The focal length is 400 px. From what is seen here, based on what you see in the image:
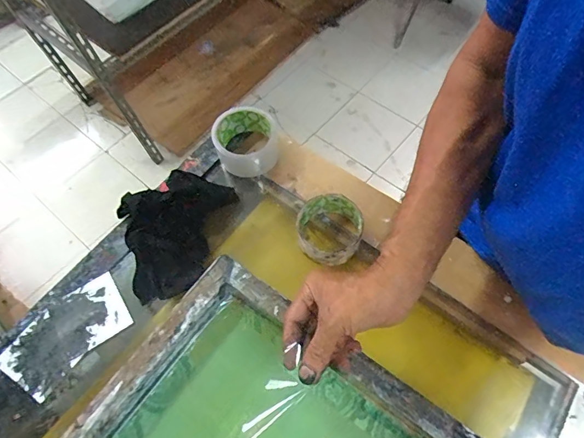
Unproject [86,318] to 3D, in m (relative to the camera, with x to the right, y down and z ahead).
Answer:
(-0.248, 0.121, 0.497)

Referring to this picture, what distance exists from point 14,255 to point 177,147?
65.4 centimetres

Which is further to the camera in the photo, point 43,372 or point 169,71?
point 169,71

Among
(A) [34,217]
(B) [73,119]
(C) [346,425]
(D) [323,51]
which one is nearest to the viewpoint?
(C) [346,425]

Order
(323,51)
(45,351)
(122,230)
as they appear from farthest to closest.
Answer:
(323,51)
(122,230)
(45,351)

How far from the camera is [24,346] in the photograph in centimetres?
48.2

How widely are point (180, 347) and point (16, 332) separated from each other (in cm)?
20.5

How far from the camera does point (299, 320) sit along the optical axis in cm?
38.6

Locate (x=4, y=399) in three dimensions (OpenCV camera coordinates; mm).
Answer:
(-318, 200, 459)

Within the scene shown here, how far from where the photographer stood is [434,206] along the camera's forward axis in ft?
1.198

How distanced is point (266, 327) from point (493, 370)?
28.9 centimetres

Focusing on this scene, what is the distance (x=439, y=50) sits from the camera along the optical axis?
1.771 meters

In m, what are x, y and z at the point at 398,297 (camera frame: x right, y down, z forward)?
(0.094, 0.070, 0.351)

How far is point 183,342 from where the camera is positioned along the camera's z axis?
0.457m

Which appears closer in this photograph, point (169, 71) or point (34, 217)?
point (34, 217)

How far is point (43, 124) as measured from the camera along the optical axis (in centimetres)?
166.3

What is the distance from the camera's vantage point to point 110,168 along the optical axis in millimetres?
1592

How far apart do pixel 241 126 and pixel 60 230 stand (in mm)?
1117

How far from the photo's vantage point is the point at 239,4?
6.043 feet

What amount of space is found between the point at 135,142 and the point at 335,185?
1.273 meters

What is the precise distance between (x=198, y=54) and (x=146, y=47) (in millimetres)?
522

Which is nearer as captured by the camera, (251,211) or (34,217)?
(251,211)

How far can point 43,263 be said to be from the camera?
138.4 cm
